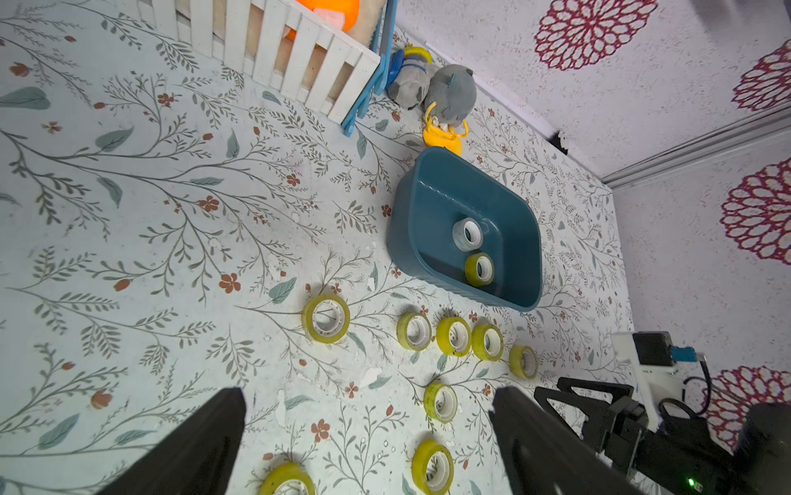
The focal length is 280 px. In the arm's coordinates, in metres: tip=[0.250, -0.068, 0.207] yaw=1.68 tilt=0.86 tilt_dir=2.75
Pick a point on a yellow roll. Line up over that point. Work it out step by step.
Yellow roll: at (322, 303)
Where the gripper would land: (273, 351)
Offset right in the image ≈ 0.046 m
Offset up in the image ≈ 0.044 m
Image right, in the arm's axes = (cos(yaw), sin(yaw)) = (cos(1.68), sin(1.68)) = (-0.109, 0.994)
Image up, in the arm's axes = (-sin(yaw), cos(yaw)) = (-0.994, -0.109)
Move = offset right × image right + offset up × image up = 0.046 × (-0.109, 0.994) + 0.044 × (-0.994, -0.109) = (-0.049, 0.041) m
Target = tip + move = (0.250, -0.068) + (-0.049, 0.041) = (0.201, -0.027) m
Length of the move = √((-0.049)² + 0.041²) = 0.064 m
Lined up before the move (within 0.02 m)? 0.064 ≥ 0.02, so no
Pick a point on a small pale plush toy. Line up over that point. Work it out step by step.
Small pale plush toy: at (408, 90)
Where the gripper would land: (273, 351)
Offset right in the image ≈ 0.154 m
Offset up in the image ≈ 0.334 m
Image right, in the arm's axes = (cos(yaw), sin(yaw)) = (cos(1.68), sin(1.68)) = (-0.109, 0.994)
Image up, in the arm's axes = (-sin(yaw), cos(yaw)) = (-0.994, -0.109)
Move = offset right × image right + offset up × image up = 0.154 × (-0.109, 0.994) + 0.334 × (-0.994, -0.109) = (-0.349, 0.117) m
Target = tip + move = (0.250, -0.068) + (-0.349, 0.117) = (-0.099, 0.049) m
Length of the move = √((-0.349)² + 0.117²) = 0.368 m
Lined up before the move (within 0.02 m)? 0.368 ≥ 0.02, so no
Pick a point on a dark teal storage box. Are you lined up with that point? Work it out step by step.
Dark teal storage box: at (446, 191)
Where the gripper would land: (273, 351)
Offset right in the image ≈ 0.238 m
Offset up in the image ≈ 0.211 m
Image right, in the arm's axes = (cos(yaw), sin(yaw)) = (cos(1.68), sin(1.68)) = (-0.109, 0.994)
Image up, in the arm's axes = (-sin(yaw), cos(yaw)) = (-0.994, -0.109)
Move = offset right × image right + offset up × image up = 0.238 × (-0.109, 0.994) + 0.211 × (-0.994, -0.109) = (-0.236, 0.214) m
Target = tip + move = (0.250, -0.068) + (-0.236, 0.214) = (0.014, 0.146) m
Length of the move = √((-0.236)² + 0.214²) = 0.319 m
Lined up (within 0.02 m)? 0.319 ≥ 0.02, so no
